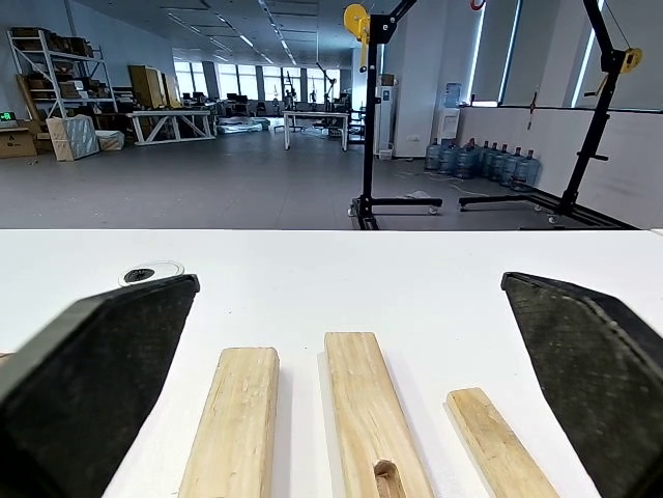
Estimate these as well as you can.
Input: Estimate the camera's range to the spot at (x=267, y=460). In centimeters, please. Digits only.
Output: 15.9
Input: Of the two, the spot at (x=472, y=443) and the spot at (x=121, y=419), which is closest to the camera?
Output: spot at (x=121, y=419)
Input: Camera-to-spot at (x=108, y=321) range in centimeters? Digits only.
Output: 6.2
Input: Of the spot at (x=283, y=372) and the spot at (x=423, y=448), which has the smaller depth?
Output: spot at (x=423, y=448)
Input: From where this photo was taken, how far away is the spot at (x=373, y=367) in centimeters? Digits only.
Output: 20.6
